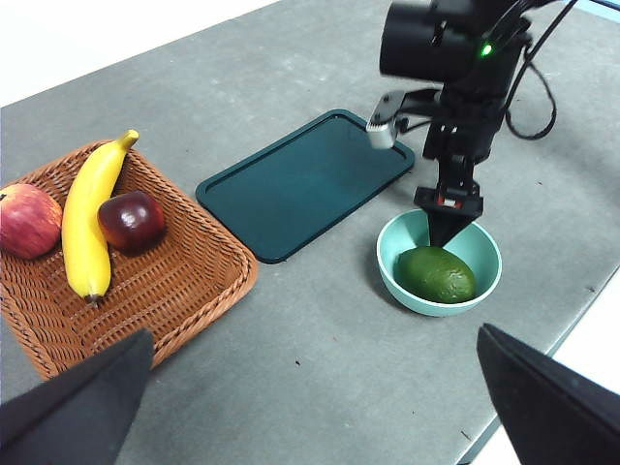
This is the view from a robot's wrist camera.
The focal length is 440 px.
For an arm entering from the left edge of the camera's view, which of the red apple or the dark maroon fruit at (x=132, y=221) is first in line? -> the red apple
Should a hand pushing the red apple toward the gripper rest on its right side, camera's view? -> no
To widen the gap between the avocado and the banana, which way in the picture should the avocado be slid, right or left? -> right
If the avocado stays put and the banana is nudged sideways toward it, is the banana nudged right or left? -> right
For the quickest grab of the dark maroon fruit at (x=132, y=221), should the gripper parked at the right or left edge of the picture be used? -> left
